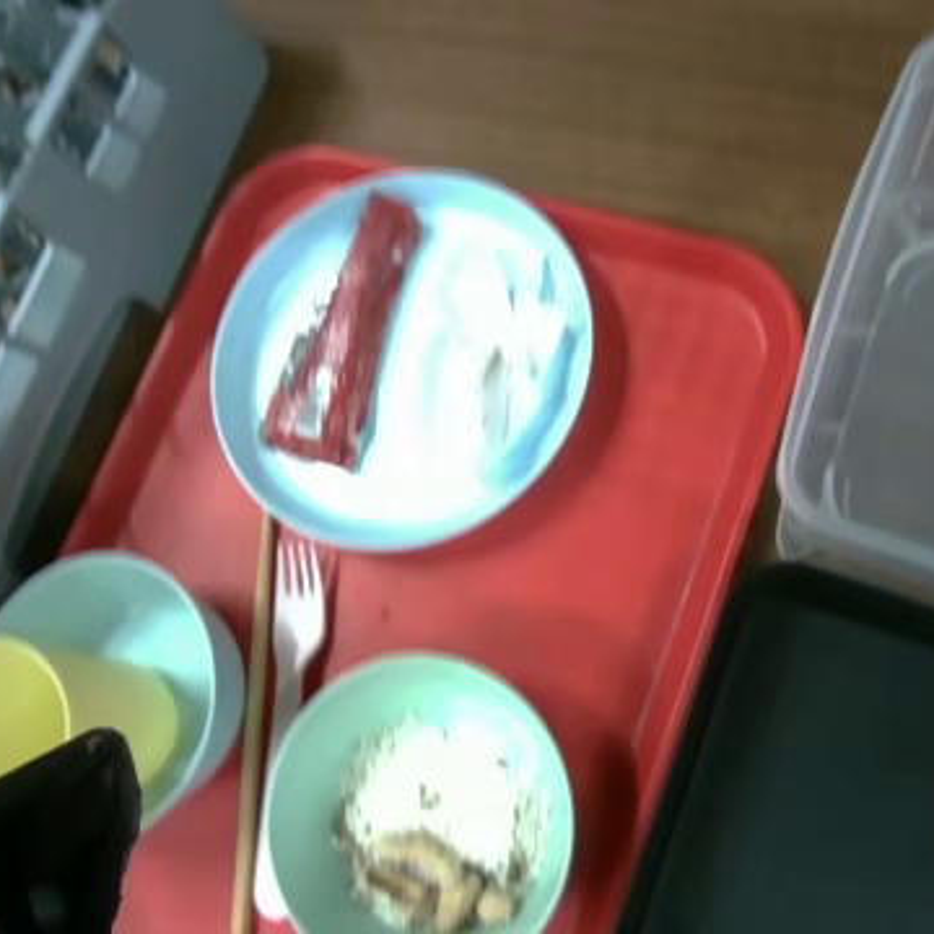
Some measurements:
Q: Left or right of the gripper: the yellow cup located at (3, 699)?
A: Left
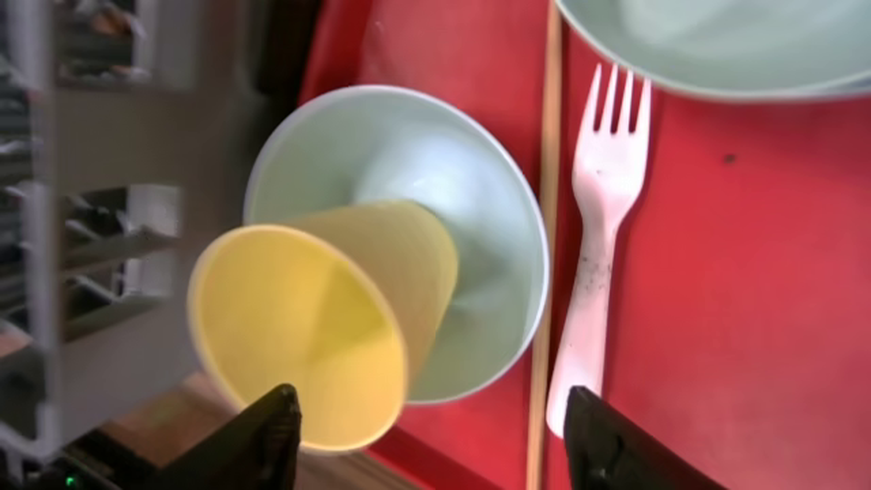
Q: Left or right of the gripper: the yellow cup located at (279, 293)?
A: Left
